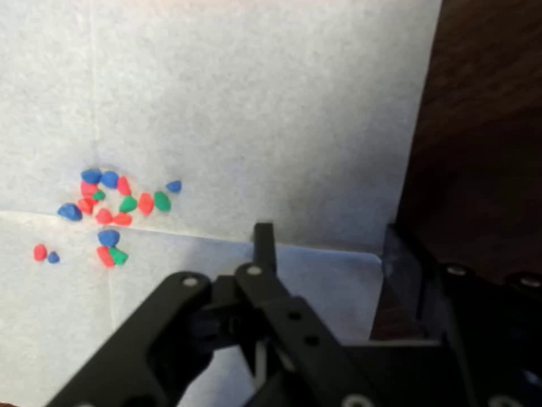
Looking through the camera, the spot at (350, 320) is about 187mm away.
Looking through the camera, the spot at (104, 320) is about 197mm away.
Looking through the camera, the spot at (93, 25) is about 150mm away.
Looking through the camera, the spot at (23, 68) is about 158mm away.
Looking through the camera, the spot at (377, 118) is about 155mm away.
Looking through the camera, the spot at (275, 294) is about 111mm away.
